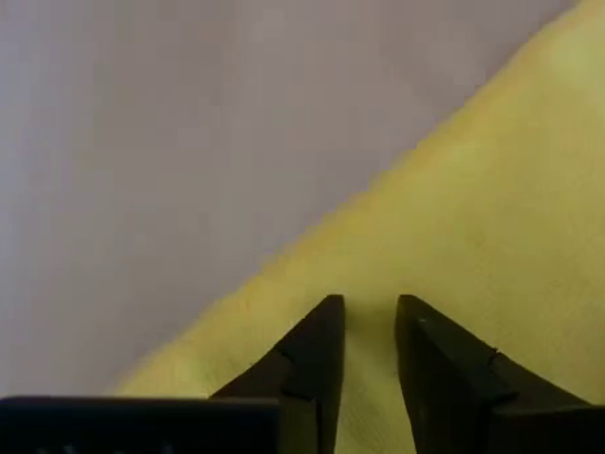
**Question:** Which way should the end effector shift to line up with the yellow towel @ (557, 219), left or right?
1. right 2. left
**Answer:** 1.

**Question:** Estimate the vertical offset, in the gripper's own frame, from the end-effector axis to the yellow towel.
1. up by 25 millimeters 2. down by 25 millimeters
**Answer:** 1.

